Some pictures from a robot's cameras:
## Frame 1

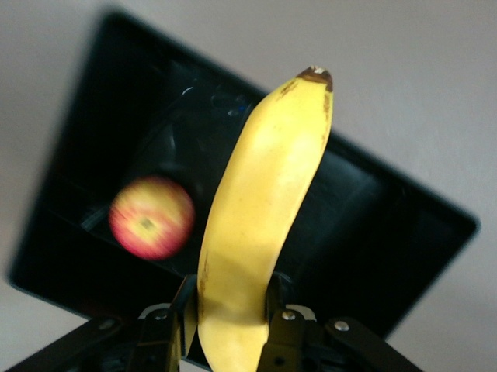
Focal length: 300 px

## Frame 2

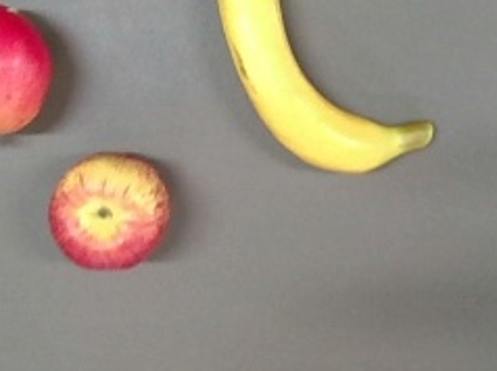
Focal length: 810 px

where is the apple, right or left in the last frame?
Left.
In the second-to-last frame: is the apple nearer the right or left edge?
Left.
